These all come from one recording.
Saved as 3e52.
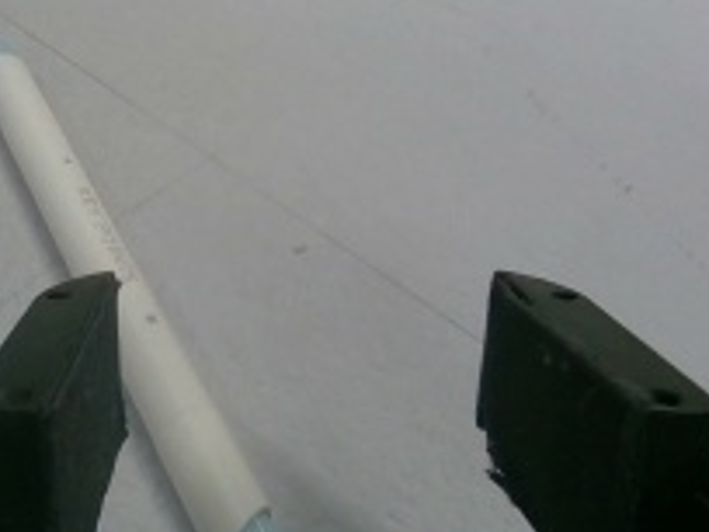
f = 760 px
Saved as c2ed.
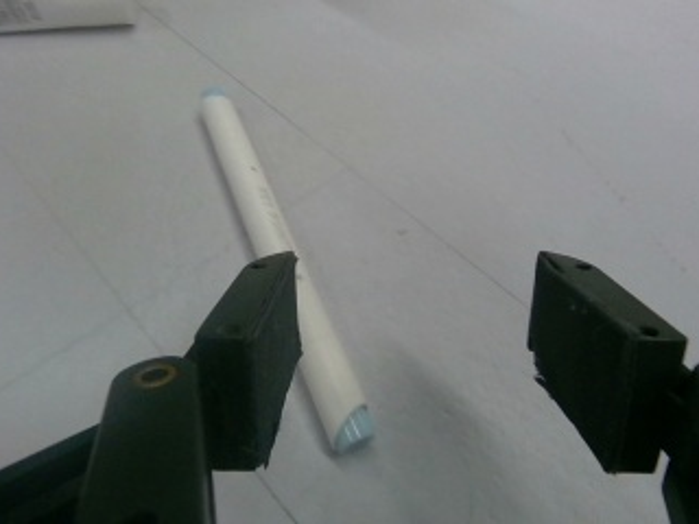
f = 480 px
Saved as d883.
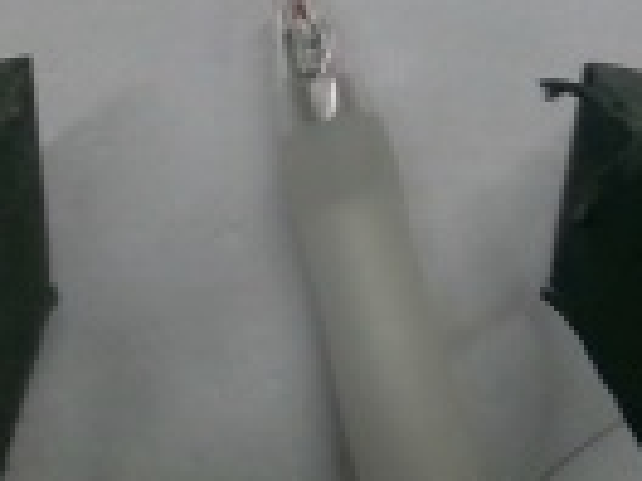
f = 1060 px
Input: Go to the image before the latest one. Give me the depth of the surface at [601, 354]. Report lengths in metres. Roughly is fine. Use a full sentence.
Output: The depth of the surface at [601, 354] is 0.07m.
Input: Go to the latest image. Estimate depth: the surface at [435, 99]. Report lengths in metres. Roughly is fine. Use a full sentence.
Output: From where the picture was taken, the surface at [435, 99] is about 0.11m away.
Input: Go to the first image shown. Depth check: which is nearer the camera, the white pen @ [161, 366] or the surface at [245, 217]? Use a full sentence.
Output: Looking at the white pen @ [161, 366] and the surface at [245, 217], the camera sits closer to the white pen @ [161, 366].
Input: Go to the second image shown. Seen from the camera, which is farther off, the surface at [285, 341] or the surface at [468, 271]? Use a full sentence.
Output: Of the surface at [285, 341] and the surface at [468, 271], the camera is farther from the surface at [468, 271].
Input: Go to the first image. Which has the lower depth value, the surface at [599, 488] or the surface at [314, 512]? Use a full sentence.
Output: Between the surface at [599, 488] and the surface at [314, 512], the one more in the foreground is the surface at [599, 488].
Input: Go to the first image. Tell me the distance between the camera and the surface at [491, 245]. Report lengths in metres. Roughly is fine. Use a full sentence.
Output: The range from the camera to the surface at [491, 245] is 0.19m.
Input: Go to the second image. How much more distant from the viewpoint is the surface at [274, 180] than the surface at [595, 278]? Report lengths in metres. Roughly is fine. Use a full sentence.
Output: The distance from the camera to the surface at [274, 180] exceeds that to the surface at [595, 278] by 0.10m.
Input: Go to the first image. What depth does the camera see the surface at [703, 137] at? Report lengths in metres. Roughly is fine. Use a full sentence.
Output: In camera coordinates, the surface at [703, 137] has a depth of 0.23m.
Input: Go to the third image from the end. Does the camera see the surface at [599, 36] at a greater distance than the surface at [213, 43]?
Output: yes
